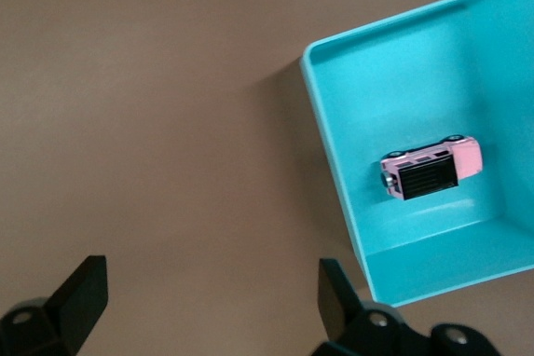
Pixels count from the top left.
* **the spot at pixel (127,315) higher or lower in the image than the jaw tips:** lower
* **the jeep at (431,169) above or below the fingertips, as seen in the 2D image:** above
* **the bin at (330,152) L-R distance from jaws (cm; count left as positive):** -12.1
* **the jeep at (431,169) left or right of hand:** right
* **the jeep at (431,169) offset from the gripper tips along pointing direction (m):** 0.271
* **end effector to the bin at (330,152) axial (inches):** 10.6
